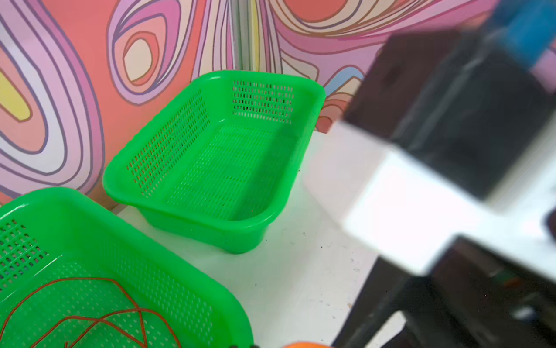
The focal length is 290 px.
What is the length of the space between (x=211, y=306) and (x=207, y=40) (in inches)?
20.13

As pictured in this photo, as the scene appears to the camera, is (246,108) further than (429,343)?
Yes

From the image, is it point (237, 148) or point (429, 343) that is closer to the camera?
point (429, 343)

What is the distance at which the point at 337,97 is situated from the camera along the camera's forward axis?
66.0cm

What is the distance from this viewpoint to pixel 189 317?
0.992ft

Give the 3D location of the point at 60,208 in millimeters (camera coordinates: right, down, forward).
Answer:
(-302, 44, 368)

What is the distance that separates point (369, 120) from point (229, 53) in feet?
2.162

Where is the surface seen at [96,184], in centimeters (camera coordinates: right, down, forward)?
(-31.1, 1.7, 46.6)

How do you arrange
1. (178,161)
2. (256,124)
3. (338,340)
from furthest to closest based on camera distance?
(256,124) → (178,161) → (338,340)

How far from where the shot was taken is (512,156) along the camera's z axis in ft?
0.236

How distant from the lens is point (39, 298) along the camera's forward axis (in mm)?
341

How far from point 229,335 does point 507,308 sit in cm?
21.1

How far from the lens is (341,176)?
83 mm

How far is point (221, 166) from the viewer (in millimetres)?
554

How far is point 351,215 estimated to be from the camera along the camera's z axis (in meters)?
0.073

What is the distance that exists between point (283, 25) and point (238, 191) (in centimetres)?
34.5

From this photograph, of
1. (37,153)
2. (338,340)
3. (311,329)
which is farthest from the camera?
(37,153)

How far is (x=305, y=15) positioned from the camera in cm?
60.1

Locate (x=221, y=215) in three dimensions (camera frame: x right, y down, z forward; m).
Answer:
(-0.093, 0.064, 0.462)

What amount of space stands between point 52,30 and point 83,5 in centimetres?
5.5

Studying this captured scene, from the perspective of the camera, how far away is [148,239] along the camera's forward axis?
12.37 inches

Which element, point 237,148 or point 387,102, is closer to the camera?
point 387,102

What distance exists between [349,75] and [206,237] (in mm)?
420
